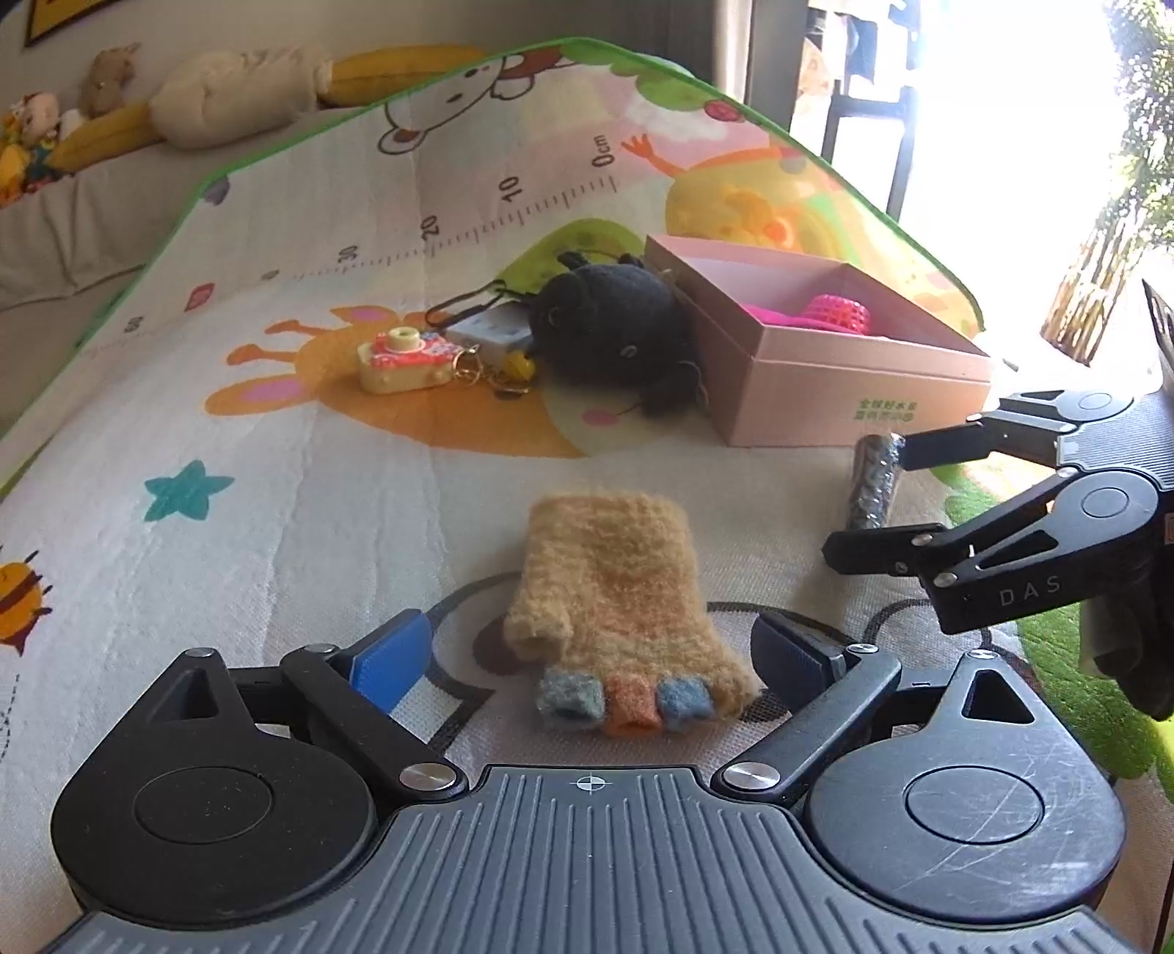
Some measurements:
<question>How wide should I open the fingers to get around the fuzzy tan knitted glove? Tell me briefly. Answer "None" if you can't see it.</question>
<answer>The fuzzy tan knitted glove is approximately 6.1 centimetres in width.</answer>
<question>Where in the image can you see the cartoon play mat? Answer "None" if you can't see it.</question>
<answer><294, 456></answer>
